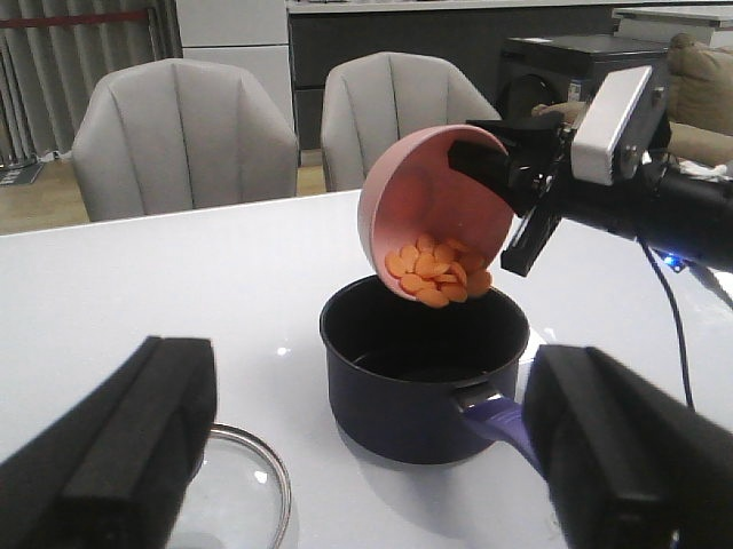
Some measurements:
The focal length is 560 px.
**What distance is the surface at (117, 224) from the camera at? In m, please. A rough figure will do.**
It's roughly 0.86 meters from the lens.

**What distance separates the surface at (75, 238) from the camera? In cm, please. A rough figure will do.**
About 82 centimeters from the camera.

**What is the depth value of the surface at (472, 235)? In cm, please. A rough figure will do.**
46 centimeters.

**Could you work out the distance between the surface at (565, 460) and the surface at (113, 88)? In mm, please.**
approx 1357 millimeters

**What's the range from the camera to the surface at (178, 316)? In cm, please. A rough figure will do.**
I'd say 63 centimeters.

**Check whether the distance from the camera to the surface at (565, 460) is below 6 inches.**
yes

